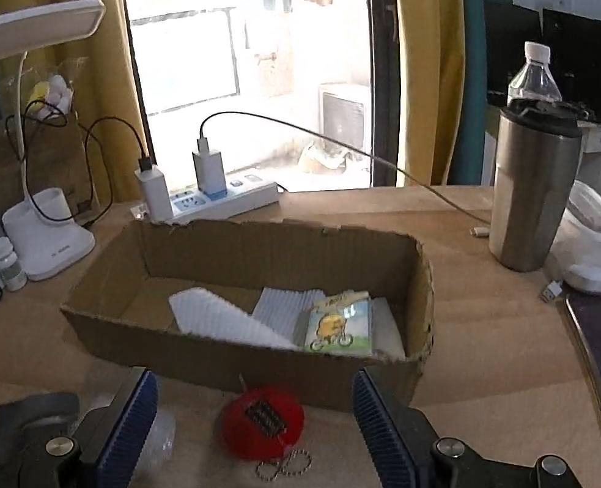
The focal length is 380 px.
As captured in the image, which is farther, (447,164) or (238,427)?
(447,164)

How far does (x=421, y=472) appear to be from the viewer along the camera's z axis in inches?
2.70

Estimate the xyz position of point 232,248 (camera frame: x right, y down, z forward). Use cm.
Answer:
(-6.0, 0.4, 32.8)

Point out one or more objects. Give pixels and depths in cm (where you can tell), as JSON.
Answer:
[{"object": "red plush keychain", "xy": [263, 421], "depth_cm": 20.5}, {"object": "cartoon tissue pack", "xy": [337, 326], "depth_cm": 25.9}, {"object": "cardboard box", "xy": [419, 295]}, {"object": "steel tumbler", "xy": [532, 191], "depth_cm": 30.5}, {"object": "power strip", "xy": [224, 194], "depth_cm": 47.3}]

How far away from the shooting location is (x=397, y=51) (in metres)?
1.113

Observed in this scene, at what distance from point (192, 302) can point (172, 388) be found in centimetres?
8.0

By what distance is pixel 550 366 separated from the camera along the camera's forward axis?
24.9 cm

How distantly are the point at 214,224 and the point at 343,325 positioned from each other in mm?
143

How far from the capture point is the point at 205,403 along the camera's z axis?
9.64 inches

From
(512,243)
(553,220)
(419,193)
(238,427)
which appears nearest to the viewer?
(238,427)

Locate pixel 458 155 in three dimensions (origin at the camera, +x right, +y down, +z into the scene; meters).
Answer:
(0.488, -0.276, 1.067)

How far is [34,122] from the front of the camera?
36.6cm

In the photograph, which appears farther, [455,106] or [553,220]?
[455,106]

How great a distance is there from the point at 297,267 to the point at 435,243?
17.7 cm

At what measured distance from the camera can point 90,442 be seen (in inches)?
2.73

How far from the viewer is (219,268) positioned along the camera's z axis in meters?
0.341

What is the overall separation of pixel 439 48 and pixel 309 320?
2.887ft

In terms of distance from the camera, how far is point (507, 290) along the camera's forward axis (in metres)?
0.331
